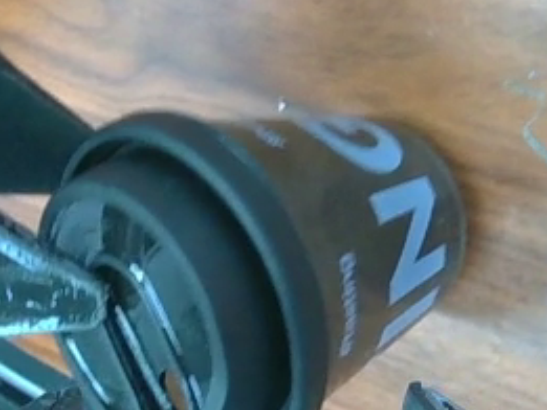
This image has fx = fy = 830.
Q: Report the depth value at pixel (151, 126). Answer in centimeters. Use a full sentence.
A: Pixel (151, 126) is at a depth of 18.8 cm.
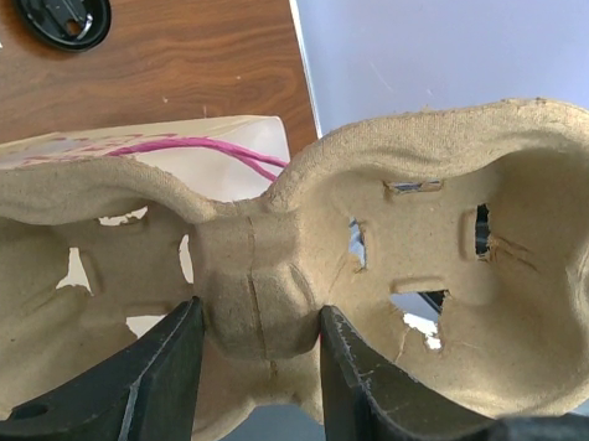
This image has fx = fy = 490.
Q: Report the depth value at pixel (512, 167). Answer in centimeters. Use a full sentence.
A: Pixel (512, 167) is at a depth of 15.0 cm.
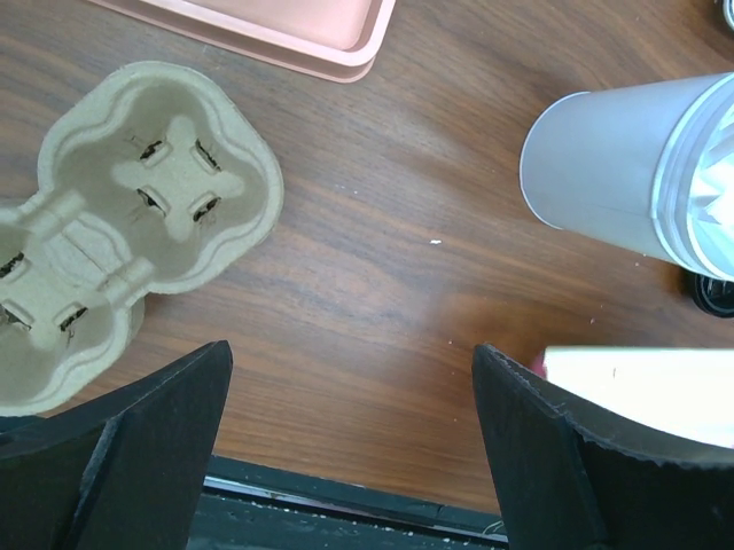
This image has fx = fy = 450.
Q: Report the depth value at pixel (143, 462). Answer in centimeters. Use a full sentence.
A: Pixel (143, 462) is at a depth of 9.0 cm.
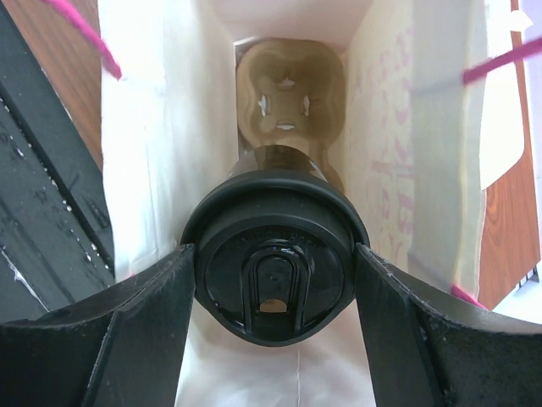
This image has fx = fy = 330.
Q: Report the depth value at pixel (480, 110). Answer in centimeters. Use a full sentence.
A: Pixel (480, 110) is at a depth of 15.4 cm.
